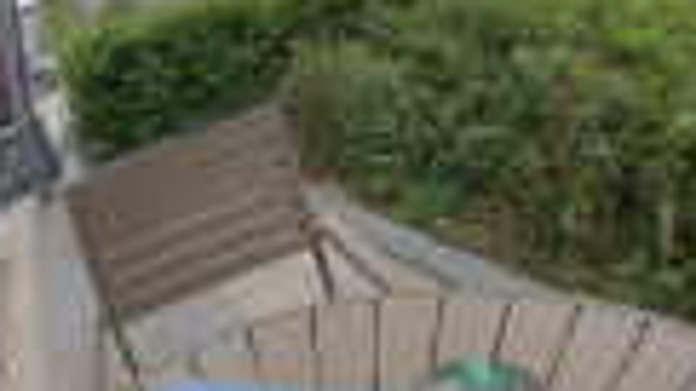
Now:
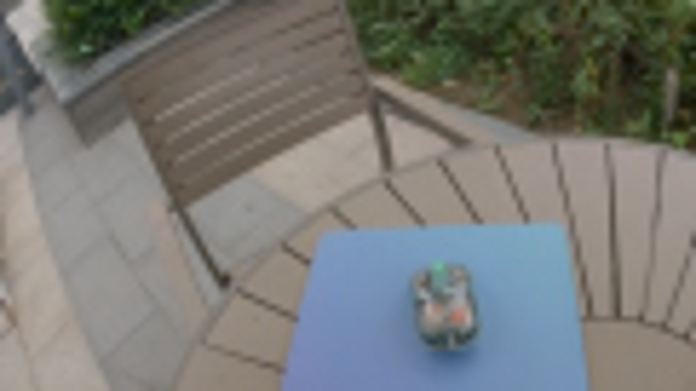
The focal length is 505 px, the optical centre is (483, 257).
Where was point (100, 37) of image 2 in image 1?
[112, 140]
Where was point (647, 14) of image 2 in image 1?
[642, 142]
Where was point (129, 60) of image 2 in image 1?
[136, 168]
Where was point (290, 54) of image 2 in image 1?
[230, 182]
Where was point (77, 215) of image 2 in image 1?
[69, 312]
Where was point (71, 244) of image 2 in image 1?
[59, 339]
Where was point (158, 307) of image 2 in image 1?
out of view
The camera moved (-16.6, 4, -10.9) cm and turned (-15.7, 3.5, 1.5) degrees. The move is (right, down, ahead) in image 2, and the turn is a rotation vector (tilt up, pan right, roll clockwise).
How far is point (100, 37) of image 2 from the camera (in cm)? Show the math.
Match in image 1: (112, 140)
Lens distortion: too large to triangulate
Depth ≈ 208.2 cm
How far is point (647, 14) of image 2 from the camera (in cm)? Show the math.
Match in image 1: (642, 142)
Lens distortion: too large to triangulate
Depth ≈ 164.4 cm
